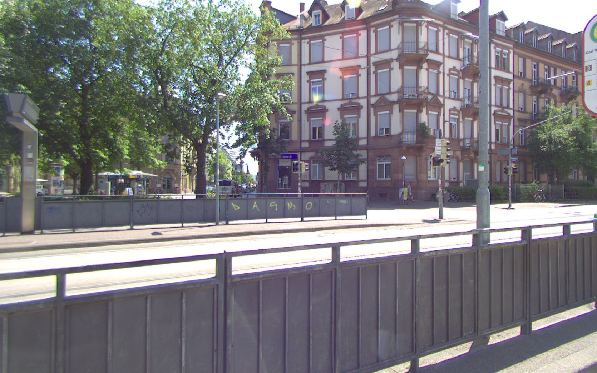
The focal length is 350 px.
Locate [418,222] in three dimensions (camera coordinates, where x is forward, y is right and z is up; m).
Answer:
(13.07, 4.49, -1.28)

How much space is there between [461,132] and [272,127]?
1779cm

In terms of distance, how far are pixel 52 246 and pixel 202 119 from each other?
11632 mm

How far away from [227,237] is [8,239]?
4818 mm

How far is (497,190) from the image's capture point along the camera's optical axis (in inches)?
1148

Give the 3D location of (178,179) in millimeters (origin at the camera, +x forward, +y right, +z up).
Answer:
(67161, -22551, 1349)

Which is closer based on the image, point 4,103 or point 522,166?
point 4,103

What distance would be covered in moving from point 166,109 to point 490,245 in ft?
54.0

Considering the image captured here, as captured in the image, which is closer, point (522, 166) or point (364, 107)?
point (364, 107)

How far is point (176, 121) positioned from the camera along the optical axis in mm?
18355

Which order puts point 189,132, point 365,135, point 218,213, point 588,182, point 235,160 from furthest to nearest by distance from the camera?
point 588,182 > point 235,160 > point 365,135 > point 189,132 > point 218,213

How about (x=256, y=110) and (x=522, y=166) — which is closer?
(x=256, y=110)

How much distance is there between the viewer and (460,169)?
1286 inches

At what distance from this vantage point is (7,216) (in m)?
9.20

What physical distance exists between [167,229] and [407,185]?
2307 cm

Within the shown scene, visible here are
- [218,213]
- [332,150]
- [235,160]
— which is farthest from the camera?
[235,160]

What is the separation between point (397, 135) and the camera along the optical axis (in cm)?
2936

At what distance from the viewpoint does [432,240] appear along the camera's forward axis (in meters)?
8.86

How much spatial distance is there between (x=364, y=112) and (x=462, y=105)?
30.3 feet

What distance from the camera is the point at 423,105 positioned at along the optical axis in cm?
3005

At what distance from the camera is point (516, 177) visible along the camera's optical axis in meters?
37.0

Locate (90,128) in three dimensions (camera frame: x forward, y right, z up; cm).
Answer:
(1842, -1069, 290)

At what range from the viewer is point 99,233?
907cm
